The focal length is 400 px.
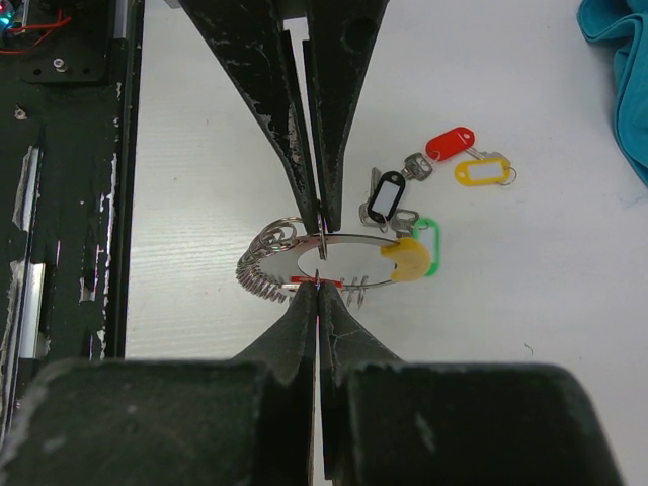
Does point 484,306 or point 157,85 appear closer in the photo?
point 484,306

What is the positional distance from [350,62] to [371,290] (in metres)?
0.229

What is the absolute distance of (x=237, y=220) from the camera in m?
0.318

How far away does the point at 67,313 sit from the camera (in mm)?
289

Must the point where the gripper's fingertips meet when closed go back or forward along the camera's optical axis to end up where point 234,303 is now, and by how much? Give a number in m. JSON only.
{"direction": "forward", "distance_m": 0.151}

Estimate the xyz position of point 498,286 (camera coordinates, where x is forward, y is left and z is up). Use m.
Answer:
(0.317, -0.141, -0.034)

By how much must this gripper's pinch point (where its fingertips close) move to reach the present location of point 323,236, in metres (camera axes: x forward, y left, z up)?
(0.004, -0.002, 0.020)

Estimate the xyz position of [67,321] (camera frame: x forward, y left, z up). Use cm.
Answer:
(28.7, 18.8, -5.7)

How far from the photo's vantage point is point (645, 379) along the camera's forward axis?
0.999 feet

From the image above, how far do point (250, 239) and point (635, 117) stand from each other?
35.4 cm

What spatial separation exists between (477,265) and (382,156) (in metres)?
0.121

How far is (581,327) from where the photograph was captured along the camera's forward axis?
1.024ft

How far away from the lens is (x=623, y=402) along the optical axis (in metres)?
0.299

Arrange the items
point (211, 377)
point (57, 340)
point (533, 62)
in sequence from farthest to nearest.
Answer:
point (533, 62)
point (57, 340)
point (211, 377)

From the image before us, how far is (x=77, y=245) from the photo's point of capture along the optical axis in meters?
0.302

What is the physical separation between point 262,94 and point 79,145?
291 mm

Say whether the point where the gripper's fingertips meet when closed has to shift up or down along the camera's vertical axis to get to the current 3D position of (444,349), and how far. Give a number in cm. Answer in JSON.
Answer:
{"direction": "down", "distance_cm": 6.4}

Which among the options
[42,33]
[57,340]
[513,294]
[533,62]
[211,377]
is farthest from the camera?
[533,62]

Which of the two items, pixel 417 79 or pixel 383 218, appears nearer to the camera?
pixel 383 218

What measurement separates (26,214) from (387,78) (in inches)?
12.65

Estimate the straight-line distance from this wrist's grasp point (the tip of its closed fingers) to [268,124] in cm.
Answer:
6.5

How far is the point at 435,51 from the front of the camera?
37.2cm

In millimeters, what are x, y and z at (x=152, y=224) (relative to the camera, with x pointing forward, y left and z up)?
(313, 136, 16)

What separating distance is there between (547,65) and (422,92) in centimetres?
13.0

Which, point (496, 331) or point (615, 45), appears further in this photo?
point (615, 45)

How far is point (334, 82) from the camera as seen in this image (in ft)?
0.335

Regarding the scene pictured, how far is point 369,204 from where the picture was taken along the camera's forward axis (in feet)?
1.062
